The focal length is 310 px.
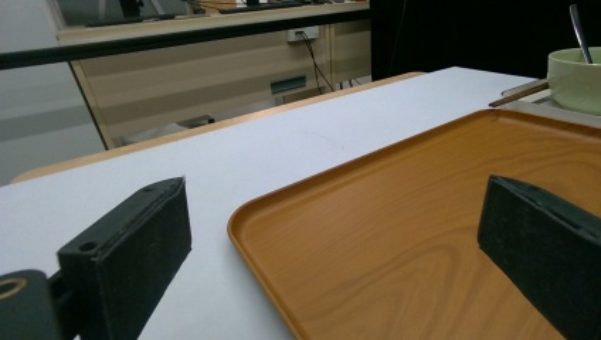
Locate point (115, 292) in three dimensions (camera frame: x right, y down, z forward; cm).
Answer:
(-3.6, 2.4, 5.9)

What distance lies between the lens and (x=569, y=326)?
0.066 meters

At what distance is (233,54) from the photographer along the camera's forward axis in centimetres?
139.4

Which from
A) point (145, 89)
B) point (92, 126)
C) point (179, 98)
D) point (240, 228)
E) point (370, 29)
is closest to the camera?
point (240, 228)

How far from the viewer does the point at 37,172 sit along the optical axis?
0.416m

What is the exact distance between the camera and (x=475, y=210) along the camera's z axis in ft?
0.768

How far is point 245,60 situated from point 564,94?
1279mm

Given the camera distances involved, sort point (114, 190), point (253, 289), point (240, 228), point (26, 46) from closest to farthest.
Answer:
point (253, 289) → point (240, 228) → point (114, 190) → point (26, 46)

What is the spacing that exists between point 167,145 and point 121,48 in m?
0.702

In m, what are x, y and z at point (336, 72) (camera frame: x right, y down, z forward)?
(0.205, -0.534, 1.701)

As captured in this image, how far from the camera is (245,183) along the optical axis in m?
0.304

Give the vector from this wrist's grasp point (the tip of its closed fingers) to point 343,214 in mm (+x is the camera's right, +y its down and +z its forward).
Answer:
(24, 30, 132)

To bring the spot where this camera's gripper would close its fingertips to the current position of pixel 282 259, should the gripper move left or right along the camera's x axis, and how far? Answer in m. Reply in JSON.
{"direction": "left", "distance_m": 0.022}

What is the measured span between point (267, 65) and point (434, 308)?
147.0 cm

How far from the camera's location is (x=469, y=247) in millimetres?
202

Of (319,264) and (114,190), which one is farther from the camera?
(114,190)

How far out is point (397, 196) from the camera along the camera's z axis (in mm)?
259

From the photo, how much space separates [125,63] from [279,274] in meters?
1.300

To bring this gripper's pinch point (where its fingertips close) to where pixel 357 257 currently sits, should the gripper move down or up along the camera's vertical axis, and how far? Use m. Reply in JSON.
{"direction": "down", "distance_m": 0.052}

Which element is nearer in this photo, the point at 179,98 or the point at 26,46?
the point at 26,46

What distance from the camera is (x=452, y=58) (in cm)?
127.1

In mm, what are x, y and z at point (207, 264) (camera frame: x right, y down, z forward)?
(-64, 66, 212)

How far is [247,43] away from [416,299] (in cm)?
142.9

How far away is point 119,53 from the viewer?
3.007ft

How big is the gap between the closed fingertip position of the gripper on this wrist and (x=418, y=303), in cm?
10.4

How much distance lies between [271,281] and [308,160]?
0.166m

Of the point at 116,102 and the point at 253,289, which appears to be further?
the point at 116,102
